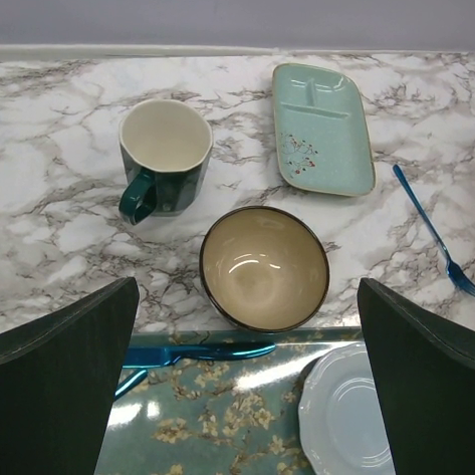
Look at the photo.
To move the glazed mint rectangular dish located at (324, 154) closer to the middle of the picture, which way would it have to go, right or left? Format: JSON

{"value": "left"}

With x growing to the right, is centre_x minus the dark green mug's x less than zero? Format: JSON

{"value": "no"}

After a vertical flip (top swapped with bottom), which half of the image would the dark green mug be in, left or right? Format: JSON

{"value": "left"}

